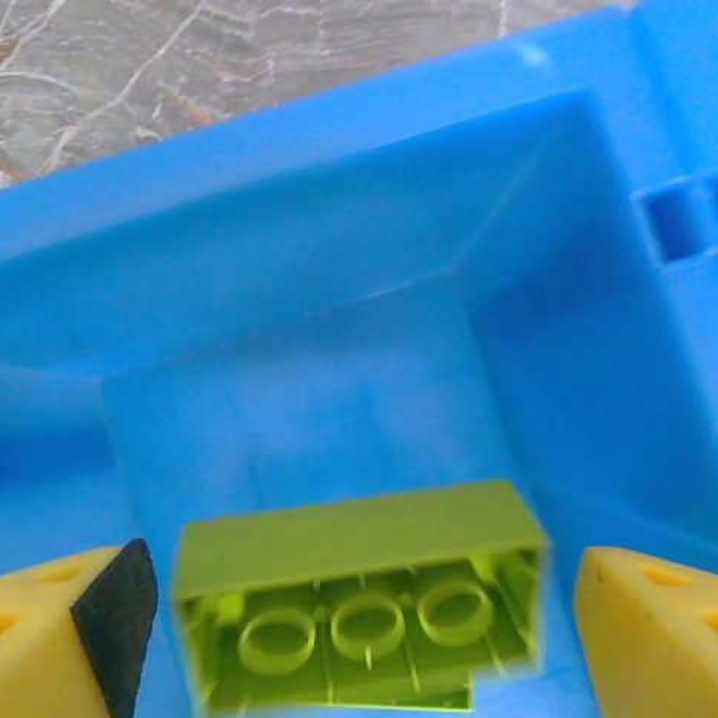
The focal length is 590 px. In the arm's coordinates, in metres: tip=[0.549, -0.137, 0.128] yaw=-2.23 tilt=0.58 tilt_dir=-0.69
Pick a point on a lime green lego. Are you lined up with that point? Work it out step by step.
Lime green lego: pixel (359, 593)
Going straight down, the gripper lands at: (359, 580)
Error right in the image ≈ 0.000 m
Error up in the image ≈ -0.003 m
Image right, in the arm's axes = (cos(yaw), sin(yaw)) = (cos(-2.23), sin(-2.23)) = (-0.612, -0.790)
Image up, in the arm's axes = (-sin(yaw), cos(yaw)) = (0.790, -0.612)
Move = error right · image right + error up · image up = 0.000 · (-0.612, -0.790) + (-0.003) · (0.790, -0.612) = (-0.002, 0.002) m
Goal = tip + move = (0.549, -0.137) + (-0.002, 0.002) = (0.547, -0.135) m
Distance to move = √((-0.002)² + 0.002²) = 0.003 m
Lined up (within 0.02 m)? 0.003 < 0.02, so yes
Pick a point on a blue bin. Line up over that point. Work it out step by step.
Blue bin: pixel (313, 195)
Going straight down, the gripper lands at: (359, 580)
Error right in the image ≈ -0.008 m
Error up in the image ≈ 0.063 m
Image right, in the arm's axes = (cos(yaw), sin(yaw)) = (cos(-2.23), sin(-2.23)) = (-0.612, -0.790)
Image up, in the arm's axes = (-sin(yaw), cos(yaw)) = (0.790, -0.612)
Move = error right · image right + error up · image up = -0.008 · (-0.612, -0.790) + 0.063 · (0.790, -0.612) = (0.055, -0.032) m
Goal = tip + move = (0.549, -0.137) + (0.055, -0.032) = (0.604, -0.169) m
Distance to move = √(0.055² + (-0.032)²) = 0.064 m
Lined up before the move (within 0.02 m)? 0.064 ≥ 0.02, so no
